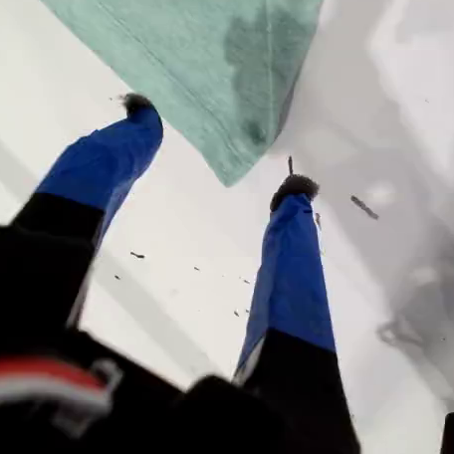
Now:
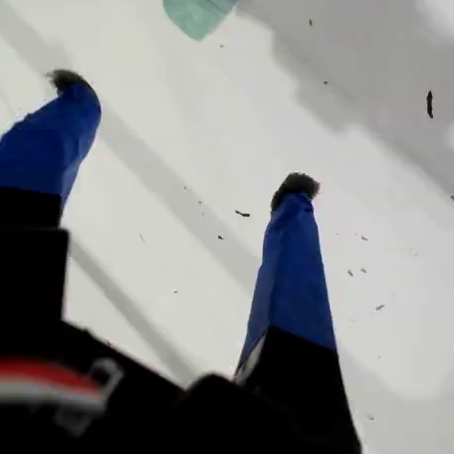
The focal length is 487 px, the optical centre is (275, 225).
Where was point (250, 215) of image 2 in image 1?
[142, 255]
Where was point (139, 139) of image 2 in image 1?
[32, 181]
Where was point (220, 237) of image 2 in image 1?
[116, 274]
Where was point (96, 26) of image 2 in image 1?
out of view
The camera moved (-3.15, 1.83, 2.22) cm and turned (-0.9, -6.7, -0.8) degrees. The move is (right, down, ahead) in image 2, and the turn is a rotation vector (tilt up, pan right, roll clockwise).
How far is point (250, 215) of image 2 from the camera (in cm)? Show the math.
In image 1: (142, 255)
Lens distortion: small
With the camera's turn undone = (142, 255) rotated by (0.9, 6.7, 0.8) degrees = (201, 245)
Shift in x = 201 - 250 = -49 px
Pixels from centre = 201 - 275 = -74 px
Depth = (focal length × move right - pixels from centre × move ahead) / shift = (487 × (-3.15) - (-74) × 2.22) / (-49) = (-1534.05 - (-164.28)) / (-49) = -1369.77 / (-49) = 28.0 cm
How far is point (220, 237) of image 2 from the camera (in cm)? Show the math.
In image 1: (116, 274)
Lens distortion: small
With the camera's turn undone = (116, 274) rotated by (0.9, 6.7, 0.8) degrees = (177, 263)
Shift in x = 177 - 220 = -43 px
Pixels from centre = 177 - 275 = -98 px
Depth = (focal length × move right - pixels from centre × move ahead) / shift = (487 × (-3.15) - (-98) × 2.22) / (-43) = (-1534.05 - (-217.56)) / (-43) = -1316.49 / (-43) = 30.6 cm
